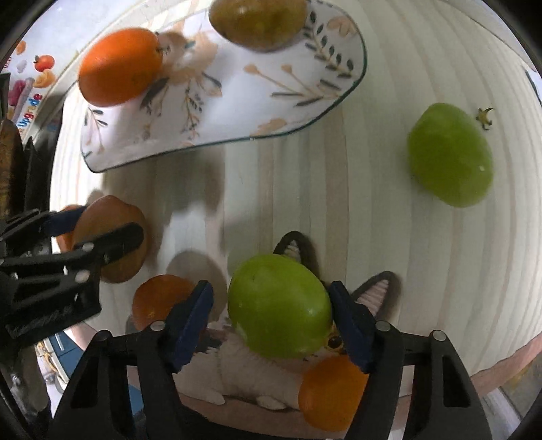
the spot at column 316, row 69 z distance from camera: 108 millimetres.
measured depth of the spot at column 227, row 401: 156 millimetres.
camera depth of the spot at column 121, row 114: 152 millimetres.
distance from camera to the spot at column 302, row 301: 89 millimetres.
range the spot at column 227, row 401 to the spot at column 117, row 134: 291 millimetres.
